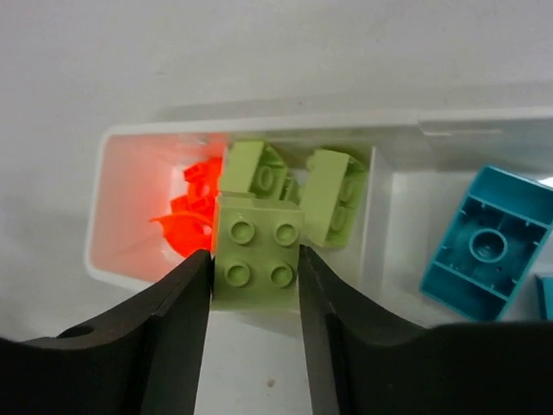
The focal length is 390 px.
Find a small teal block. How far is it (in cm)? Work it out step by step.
Location: (506, 217)
Edges: (456, 310), (526, 179)
Size in the image = sqrt((526 - 456)**2 + (310 - 179)**2) = 149 px
True size ~ 5.9 cm
Depth = focal length * true size / size in the image = 390 * 5.9 / 149 = 15.4 cm
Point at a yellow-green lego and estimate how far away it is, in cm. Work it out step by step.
Location: (335, 184)
Edges: (321, 245), (340, 152)
Size in the image = sqrt((340 - 321)**2 + (245 - 152)**2) = 95 px
True size ~ 4.7 cm
Depth = focal length * true size / size in the image = 390 * 4.7 / 95 = 19.3 cm
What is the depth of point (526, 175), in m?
0.18
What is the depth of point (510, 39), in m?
0.19
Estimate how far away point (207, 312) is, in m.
0.13
